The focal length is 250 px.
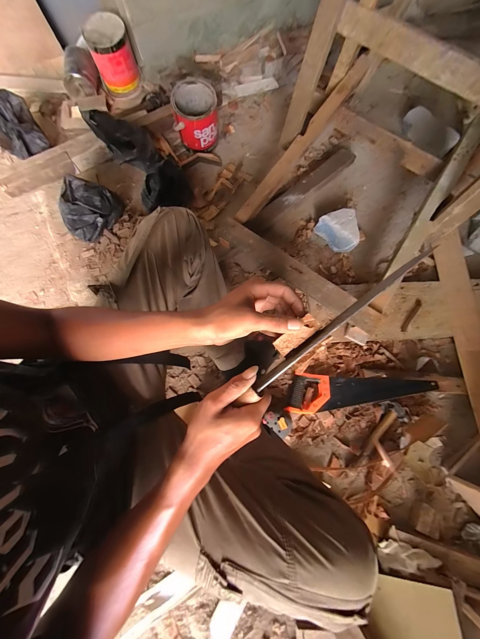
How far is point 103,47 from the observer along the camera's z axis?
0.884 metres

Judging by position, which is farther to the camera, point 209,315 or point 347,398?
point 347,398

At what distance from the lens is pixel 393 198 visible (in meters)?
0.938

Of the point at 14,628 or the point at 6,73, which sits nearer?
the point at 14,628

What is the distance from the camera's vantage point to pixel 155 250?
49.2 centimetres

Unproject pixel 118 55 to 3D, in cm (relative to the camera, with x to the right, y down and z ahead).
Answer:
(-44.2, -95.9, 90.6)

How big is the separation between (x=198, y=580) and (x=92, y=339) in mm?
354

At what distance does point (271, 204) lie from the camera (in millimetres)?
864

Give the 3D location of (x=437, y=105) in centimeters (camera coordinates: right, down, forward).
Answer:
(79.9, -86.9, 101.2)

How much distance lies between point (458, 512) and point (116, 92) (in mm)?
1872

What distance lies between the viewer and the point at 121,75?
96.7 centimetres

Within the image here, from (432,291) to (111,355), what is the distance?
0.939m

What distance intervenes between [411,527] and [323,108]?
1.223 m

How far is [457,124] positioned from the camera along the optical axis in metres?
1.036

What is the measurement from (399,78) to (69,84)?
1344 millimetres

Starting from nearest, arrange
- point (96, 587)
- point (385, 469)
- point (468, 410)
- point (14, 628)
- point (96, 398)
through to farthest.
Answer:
1. point (14, 628)
2. point (96, 587)
3. point (96, 398)
4. point (385, 469)
5. point (468, 410)

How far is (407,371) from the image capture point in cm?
76.3

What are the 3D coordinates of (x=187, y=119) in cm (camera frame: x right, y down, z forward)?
(-17.2, -65.9, 82.3)

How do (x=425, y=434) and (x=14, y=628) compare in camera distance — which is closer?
(x=14, y=628)

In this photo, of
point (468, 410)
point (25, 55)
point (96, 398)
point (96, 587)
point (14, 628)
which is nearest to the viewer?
point (14, 628)

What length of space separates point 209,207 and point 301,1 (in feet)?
3.399

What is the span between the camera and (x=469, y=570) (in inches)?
24.13

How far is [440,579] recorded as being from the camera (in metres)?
0.605
